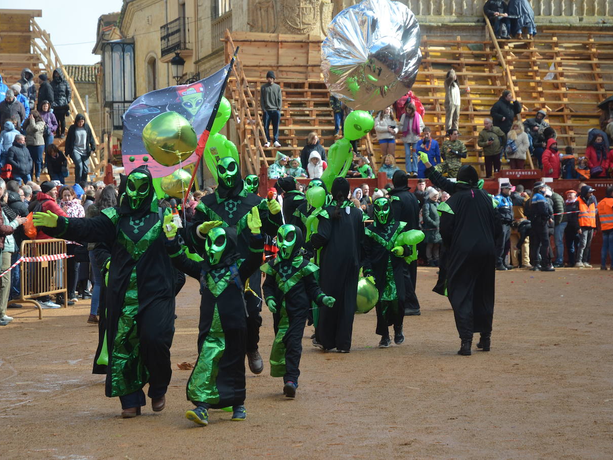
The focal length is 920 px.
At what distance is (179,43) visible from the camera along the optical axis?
4036 centimetres

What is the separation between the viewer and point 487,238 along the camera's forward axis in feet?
31.9

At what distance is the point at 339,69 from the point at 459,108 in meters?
8.97

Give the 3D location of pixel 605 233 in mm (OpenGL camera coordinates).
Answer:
(6575, -72, -20334)

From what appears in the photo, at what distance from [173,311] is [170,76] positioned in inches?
1502

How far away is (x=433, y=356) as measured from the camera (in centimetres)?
964

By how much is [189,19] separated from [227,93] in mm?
16830

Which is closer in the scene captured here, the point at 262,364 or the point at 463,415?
the point at 463,415

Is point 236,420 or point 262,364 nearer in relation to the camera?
point 236,420

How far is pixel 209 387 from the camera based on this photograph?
6.54 meters

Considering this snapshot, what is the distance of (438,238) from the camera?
18.9 meters

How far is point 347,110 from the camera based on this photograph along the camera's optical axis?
78.7 ft

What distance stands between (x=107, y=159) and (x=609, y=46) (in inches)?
738

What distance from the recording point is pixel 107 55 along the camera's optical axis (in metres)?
45.2

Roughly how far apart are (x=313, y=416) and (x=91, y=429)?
5.31 ft

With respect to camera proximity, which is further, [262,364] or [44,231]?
[262,364]

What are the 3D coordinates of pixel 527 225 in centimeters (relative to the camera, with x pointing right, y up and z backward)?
(480, 10, -2001)

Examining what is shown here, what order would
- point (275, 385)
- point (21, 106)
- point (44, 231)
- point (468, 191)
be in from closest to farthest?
point (44, 231) → point (275, 385) → point (468, 191) → point (21, 106)

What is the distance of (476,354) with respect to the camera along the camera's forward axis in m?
9.70

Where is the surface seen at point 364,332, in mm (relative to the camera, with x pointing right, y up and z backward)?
(732, -1295, -11608)

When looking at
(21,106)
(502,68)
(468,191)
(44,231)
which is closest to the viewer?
(44,231)

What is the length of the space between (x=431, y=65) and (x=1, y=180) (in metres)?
17.9

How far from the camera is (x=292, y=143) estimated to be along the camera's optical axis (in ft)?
80.9
